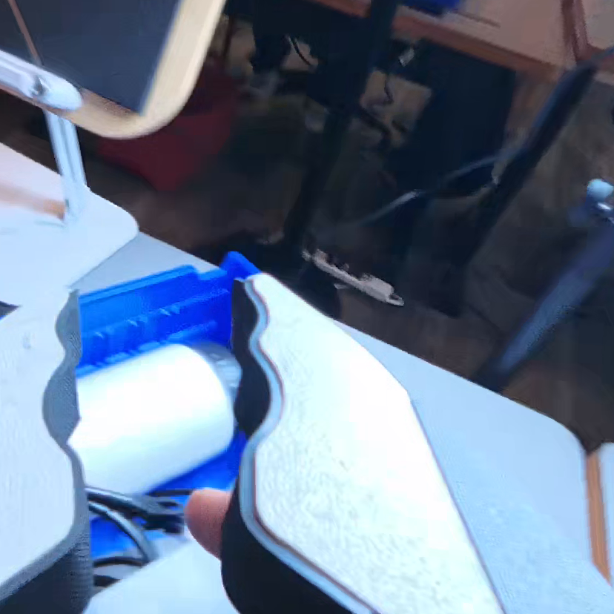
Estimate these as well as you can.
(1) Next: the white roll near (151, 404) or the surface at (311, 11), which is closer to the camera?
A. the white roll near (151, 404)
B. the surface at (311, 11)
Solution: A
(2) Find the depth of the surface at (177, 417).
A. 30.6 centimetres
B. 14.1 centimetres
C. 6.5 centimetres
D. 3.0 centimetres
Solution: A
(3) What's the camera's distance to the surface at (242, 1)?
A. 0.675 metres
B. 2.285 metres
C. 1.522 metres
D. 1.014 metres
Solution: C
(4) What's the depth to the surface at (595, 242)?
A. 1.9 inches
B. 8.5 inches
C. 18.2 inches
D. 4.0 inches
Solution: C
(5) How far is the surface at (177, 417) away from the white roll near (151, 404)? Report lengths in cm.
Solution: 1.6 centimetres
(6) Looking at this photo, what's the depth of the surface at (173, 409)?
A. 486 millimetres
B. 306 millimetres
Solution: B
